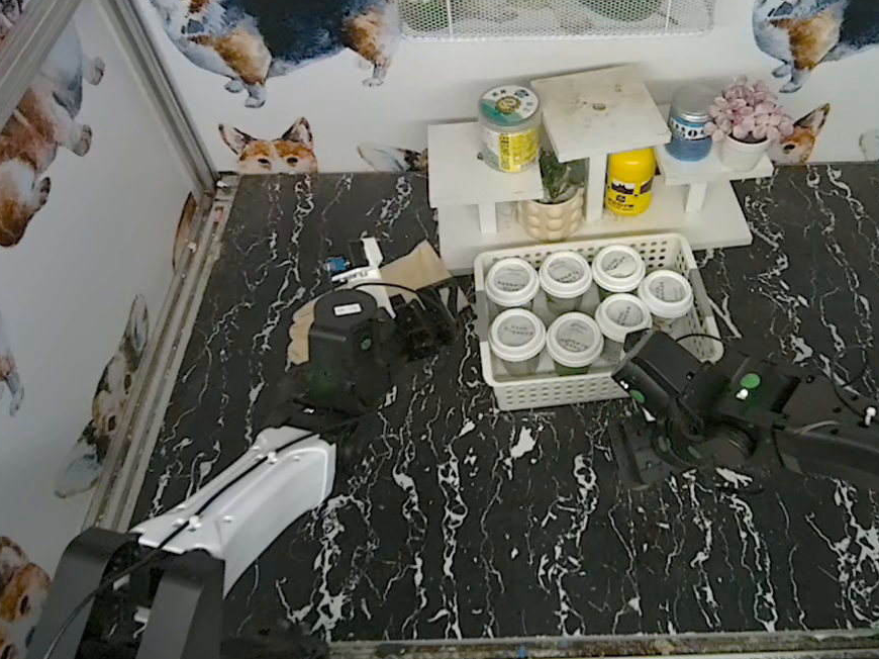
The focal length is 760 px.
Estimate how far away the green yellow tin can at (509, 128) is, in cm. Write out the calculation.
Edge pixels: (509, 84), (509, 173)
Actual size ≈ 11.6 cm
Apparent size = 173 - 84 = 89 px
Distance from the camera = focal length · actual size / apparent size = 760 · 11.6 / 89 = 99.1 cm
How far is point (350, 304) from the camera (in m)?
0.689
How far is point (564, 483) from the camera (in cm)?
90.2
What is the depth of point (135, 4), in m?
1.019
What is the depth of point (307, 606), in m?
0.822
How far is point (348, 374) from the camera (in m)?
0.671
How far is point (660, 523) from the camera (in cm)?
87.6
